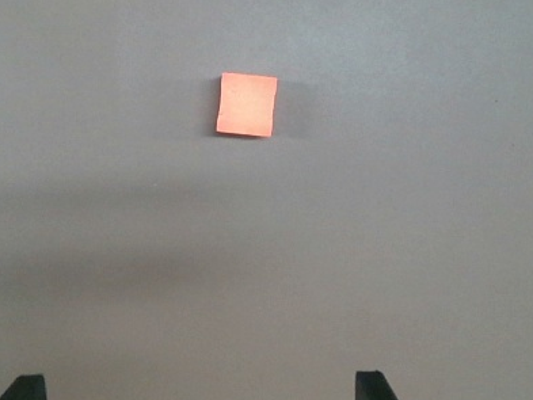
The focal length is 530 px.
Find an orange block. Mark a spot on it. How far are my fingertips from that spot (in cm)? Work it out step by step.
Where the fingertips would meet: pixel (202, 380), depth ≈ 16.4 cm
Orange block: pixel (247, 106), depth ≈ 56.9 cm
Ahead = object depth − fingertip depth = 56.9 − 16.4 = 40.5 cm
Right of the fingertips ≈ 2.2 cm
Down from the fingertips ≈ -14.9 cm
Total distance = √(ahead² + right² + down²) = √(40.5² + 2.2² + (-14.9)²) = 43.2 cm
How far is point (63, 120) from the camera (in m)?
0.620
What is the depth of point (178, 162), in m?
0.628
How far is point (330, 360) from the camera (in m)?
0.668
